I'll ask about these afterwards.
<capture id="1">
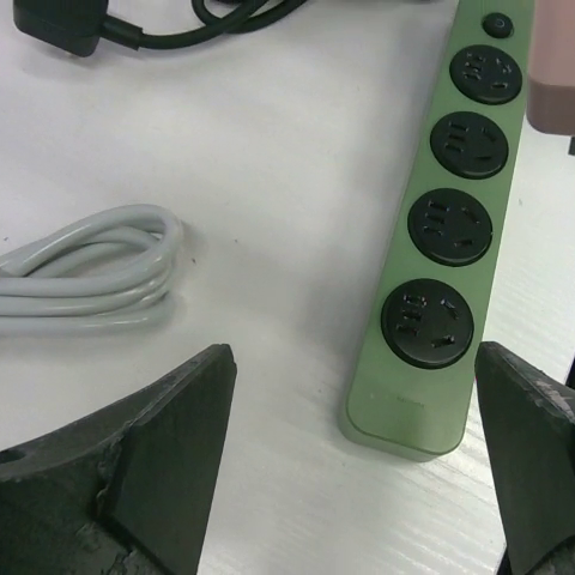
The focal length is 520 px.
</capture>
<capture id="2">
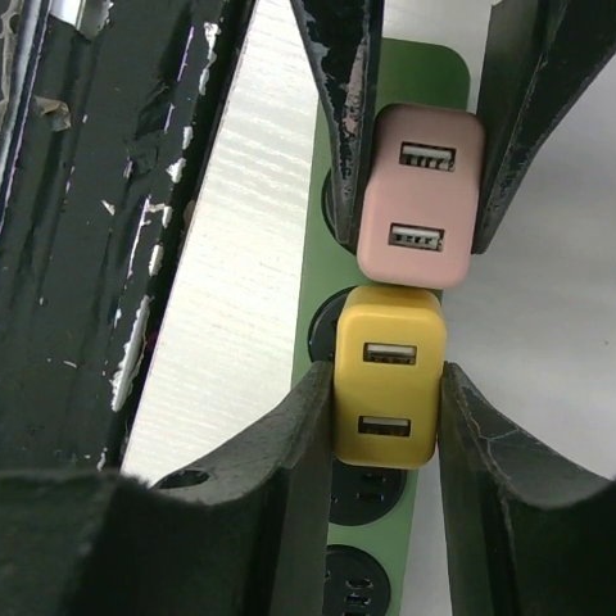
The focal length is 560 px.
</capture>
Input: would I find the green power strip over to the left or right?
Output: right
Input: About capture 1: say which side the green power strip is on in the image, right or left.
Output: right
